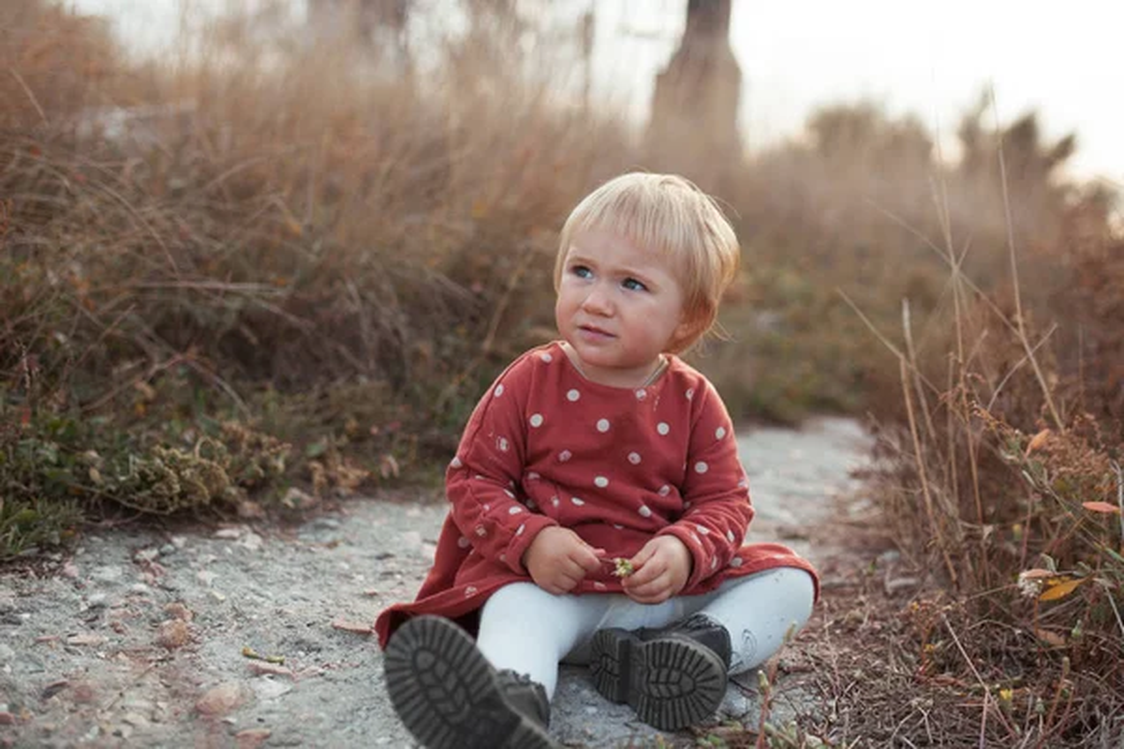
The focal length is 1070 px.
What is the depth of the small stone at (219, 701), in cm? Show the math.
Edge pixels: (195, 710), (248, 688)
Real size ≈ 10.6 cm
Size in pixels = √((248 − 195)² + (710 − 688)²) = 57 px
Distance = focal length × real size ÷ size in pixels = 1070 × 10.6 ÷ 57 = 199.0 cm
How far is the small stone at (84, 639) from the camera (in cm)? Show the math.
Edge pixels: (66, 639), (107, 639)
Real size ≈ 8.3 cm
Size in pixels = 107 − 66 = 41 px
Distance = focal length × real size ÷ size in pixels = 1070 × 8.3 ÷ 41 = 216.6 cm
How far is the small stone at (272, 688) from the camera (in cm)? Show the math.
Edge pixels: (251, 688), (293, 686)
Real size ≈ 8.3 cm
Size in pixels = √((293 − 251)² + (688 − 686)²) = 42 px
Distance = focal length × real size ÷ size in pixels = 1070 × 8.3 ÷ 42 = 211.5 cm
